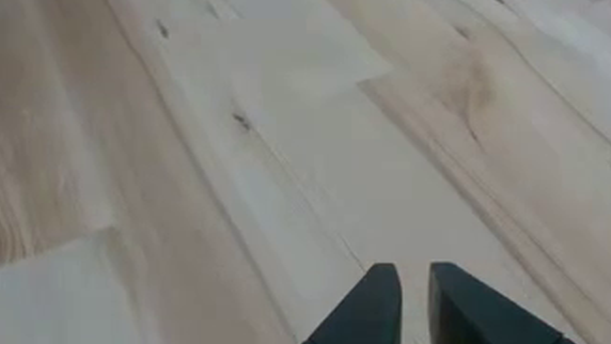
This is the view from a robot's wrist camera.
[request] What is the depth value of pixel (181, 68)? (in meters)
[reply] 0.274
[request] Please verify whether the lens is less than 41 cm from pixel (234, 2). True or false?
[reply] true
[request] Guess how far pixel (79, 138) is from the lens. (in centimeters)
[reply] 24.4
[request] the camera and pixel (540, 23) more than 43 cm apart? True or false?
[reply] false
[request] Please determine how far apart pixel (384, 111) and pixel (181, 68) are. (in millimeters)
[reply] 92
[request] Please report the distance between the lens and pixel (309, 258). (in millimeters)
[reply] 203
